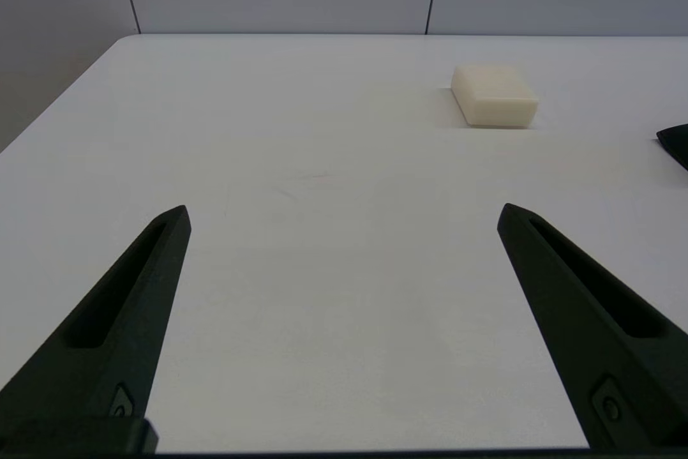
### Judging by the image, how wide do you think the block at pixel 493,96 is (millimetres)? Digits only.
77

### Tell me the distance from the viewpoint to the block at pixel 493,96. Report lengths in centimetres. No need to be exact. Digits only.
37

